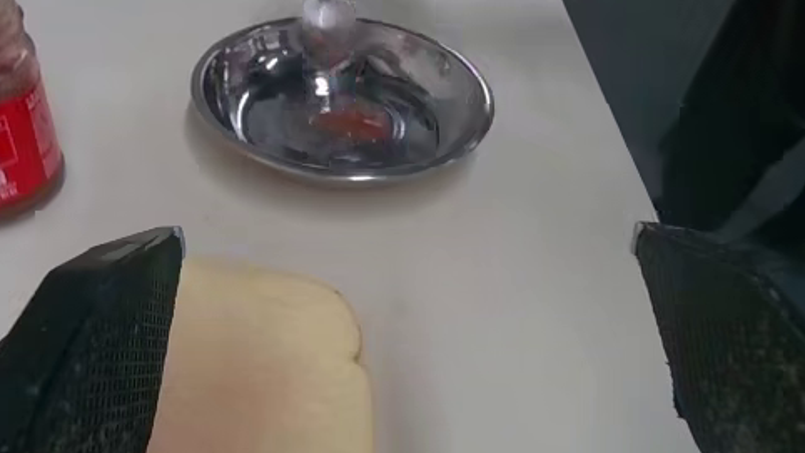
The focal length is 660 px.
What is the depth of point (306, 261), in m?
0.249
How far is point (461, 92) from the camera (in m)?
0.314
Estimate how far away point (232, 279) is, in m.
0.221
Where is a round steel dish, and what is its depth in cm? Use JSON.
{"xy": [406, 109], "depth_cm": 32.5}
